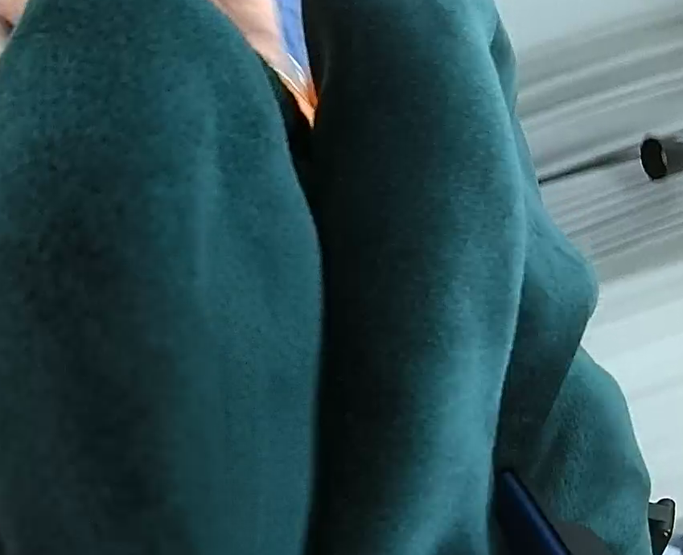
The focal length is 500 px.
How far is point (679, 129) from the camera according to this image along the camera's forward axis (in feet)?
4.02

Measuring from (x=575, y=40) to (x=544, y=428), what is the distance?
1.85m

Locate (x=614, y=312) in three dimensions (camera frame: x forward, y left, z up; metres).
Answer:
(1.189, -0.739, -0.071)

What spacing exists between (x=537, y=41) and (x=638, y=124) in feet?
1.63

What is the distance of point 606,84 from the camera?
1.38m

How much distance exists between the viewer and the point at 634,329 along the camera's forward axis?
1.15m

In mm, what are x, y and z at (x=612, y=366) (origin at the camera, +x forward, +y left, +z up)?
(1149, -720, -210)

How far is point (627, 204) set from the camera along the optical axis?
4.064 feet

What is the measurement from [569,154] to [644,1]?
768 mm

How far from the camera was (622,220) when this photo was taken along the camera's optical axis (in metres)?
1.24

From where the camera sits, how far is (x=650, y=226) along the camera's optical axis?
1.19m

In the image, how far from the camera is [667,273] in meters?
1.14

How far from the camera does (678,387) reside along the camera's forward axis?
3.415ft

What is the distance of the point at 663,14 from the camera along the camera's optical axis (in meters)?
1.36

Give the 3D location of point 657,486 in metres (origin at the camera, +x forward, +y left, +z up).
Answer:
(0.980, -0.817, -0.490)
